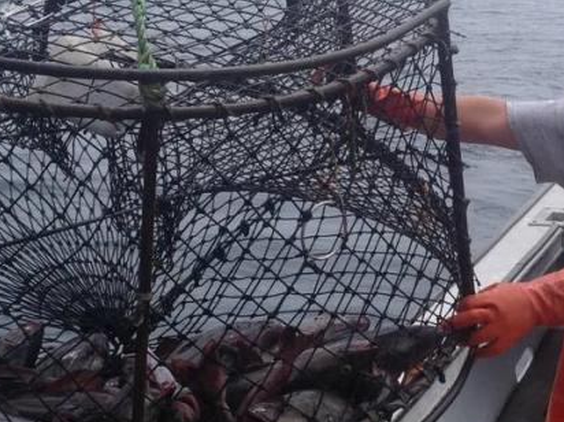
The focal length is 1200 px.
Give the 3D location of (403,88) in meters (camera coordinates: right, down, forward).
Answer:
(0.28, -0.28, 2.76)

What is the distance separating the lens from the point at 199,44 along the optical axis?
318cm

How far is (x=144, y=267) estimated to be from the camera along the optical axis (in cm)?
204

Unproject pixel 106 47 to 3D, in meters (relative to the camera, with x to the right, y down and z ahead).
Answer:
(-0.45, -0.41, 3.05)

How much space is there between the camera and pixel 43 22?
9.67 ft

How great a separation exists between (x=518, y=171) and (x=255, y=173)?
1428 cm

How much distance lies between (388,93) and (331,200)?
0.29 metres

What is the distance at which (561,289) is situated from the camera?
8.80 feet

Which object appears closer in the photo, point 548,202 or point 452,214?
point 452,214

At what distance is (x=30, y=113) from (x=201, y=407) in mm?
784

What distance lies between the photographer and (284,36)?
3.06m

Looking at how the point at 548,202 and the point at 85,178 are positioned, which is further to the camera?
the point at 548,202

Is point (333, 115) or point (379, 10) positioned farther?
point (379, 10)

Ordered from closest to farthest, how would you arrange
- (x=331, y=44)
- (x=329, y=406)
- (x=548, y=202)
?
1. (x=329, y=406)
2. (x=331, y=44)
3. (x=548, y=202)

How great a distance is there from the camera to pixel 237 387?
2.42 m

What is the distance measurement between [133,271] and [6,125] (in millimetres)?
429

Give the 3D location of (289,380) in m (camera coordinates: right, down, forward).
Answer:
(0.02, 0.34, 2.45)

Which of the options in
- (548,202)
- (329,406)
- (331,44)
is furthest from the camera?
(548,202)

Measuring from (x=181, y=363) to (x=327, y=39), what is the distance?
35.7 inches

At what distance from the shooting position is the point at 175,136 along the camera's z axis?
239cm

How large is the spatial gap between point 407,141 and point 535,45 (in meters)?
30.3

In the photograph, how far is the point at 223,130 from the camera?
2561 mm

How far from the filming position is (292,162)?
2.90 metres
